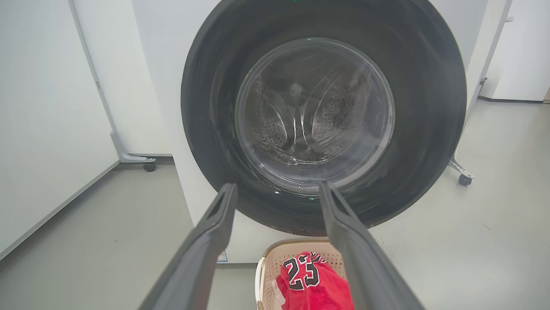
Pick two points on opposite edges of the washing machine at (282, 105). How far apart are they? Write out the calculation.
Actual span ≈ 49.4 cm
Edges: (169, 138), (461, 55)
Span in pixels = √((461 − 169)² + (138 − 55)²) = 304 px
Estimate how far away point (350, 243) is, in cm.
7.2
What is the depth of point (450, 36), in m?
0.26
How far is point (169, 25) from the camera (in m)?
0.34
